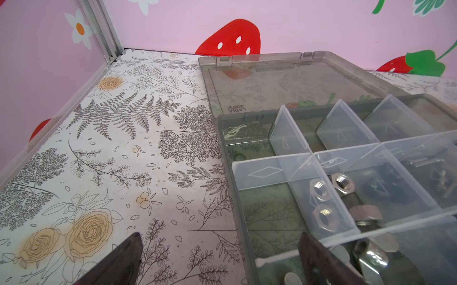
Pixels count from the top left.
The side-to-side move that centers the gripper on the silver nut at (327, 219) is 3.3 in to the right.
